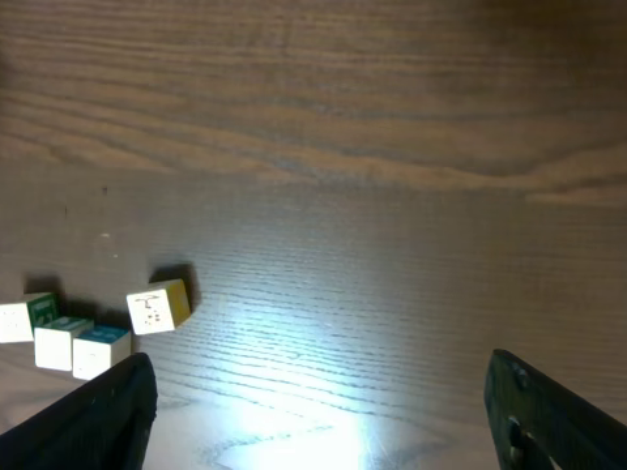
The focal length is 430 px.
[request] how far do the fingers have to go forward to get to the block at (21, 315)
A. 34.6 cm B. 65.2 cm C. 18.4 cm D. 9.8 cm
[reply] C
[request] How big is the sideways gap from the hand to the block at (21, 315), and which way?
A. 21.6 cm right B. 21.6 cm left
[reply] B
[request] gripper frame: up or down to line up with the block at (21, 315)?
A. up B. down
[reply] B
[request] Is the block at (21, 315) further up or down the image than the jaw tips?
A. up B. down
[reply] A
